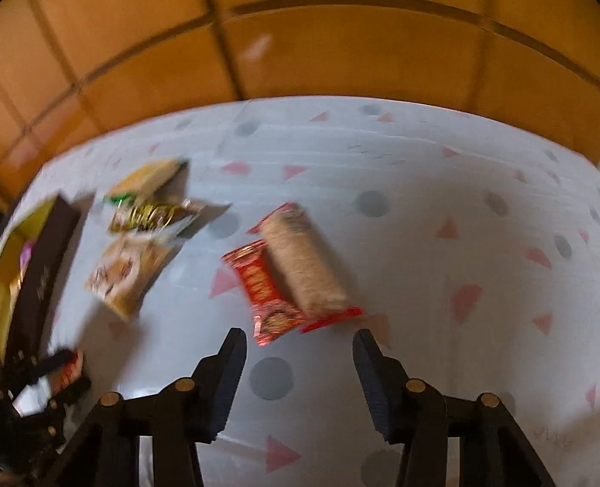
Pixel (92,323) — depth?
The distance from the camera to pixel (92,323) is 197 millimeters.

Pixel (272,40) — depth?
The distance from the camera to pixel (272,40) is 303 millimeters.

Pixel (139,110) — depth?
The distance from the camera to pixel (139,110) is 425 millimeters.

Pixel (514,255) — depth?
The distance from the camera to pixel (514,255) is 185 millimeters.

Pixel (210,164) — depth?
The distance from the camera to pixel (210,164) is 293 millimeters.

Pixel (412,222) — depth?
The distance from the camera to pixel (412,222) is 217 millimeters.

